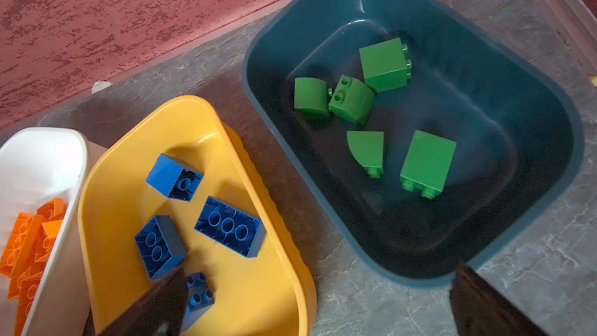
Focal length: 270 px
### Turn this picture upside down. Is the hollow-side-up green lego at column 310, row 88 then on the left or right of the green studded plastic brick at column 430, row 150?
Right.

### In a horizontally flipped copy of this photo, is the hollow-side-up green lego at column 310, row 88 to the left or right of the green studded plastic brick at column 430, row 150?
Right.

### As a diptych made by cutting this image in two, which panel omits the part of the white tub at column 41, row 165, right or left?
Right.

